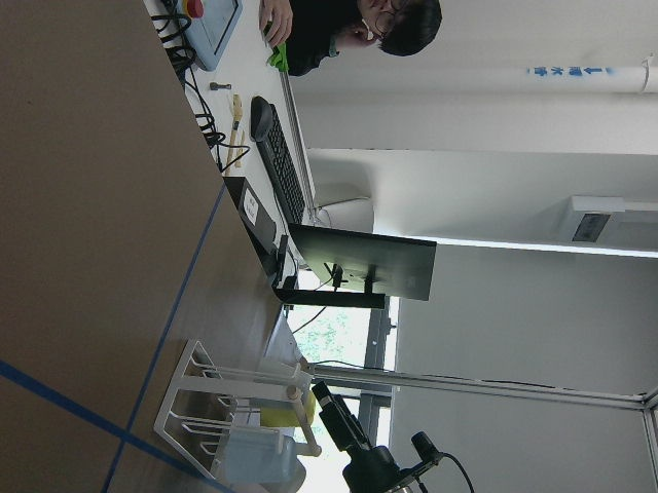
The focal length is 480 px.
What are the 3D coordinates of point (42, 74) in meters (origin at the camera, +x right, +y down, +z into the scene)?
(-0.243, -0.148, 0.404)

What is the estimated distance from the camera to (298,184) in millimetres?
1515

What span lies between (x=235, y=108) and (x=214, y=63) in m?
0.167

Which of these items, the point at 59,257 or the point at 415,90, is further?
the point at 415,90

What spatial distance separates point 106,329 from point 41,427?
0.112 meters

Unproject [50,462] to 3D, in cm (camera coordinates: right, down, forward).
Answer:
(-25.6, 19.7, 43.7)

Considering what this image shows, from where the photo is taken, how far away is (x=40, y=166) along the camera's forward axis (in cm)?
40.8

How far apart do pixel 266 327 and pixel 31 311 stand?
636 mm

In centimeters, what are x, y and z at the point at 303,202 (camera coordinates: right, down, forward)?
(-8.6, -15.5, 159.7)

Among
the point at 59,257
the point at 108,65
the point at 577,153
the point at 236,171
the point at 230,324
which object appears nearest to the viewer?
the point at 59,257

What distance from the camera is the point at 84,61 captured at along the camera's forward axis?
1.479 ft

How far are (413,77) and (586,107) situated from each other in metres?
0.834

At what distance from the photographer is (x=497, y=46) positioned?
2.533 metres

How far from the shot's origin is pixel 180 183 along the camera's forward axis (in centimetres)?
63.8

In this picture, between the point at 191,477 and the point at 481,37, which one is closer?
the point at 191,477

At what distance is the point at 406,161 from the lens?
2.389 meters

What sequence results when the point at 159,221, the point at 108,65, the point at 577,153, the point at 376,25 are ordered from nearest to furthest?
the point at 108,65 < the point at 159,221 < the point at 376,25 < the point at 577,153

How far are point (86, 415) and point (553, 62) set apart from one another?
2.681m

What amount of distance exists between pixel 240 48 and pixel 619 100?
6.603ft

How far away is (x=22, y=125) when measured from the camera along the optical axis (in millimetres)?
387

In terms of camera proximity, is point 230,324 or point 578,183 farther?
point 578,183

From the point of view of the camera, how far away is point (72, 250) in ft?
1.477

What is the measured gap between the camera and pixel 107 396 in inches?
20.20
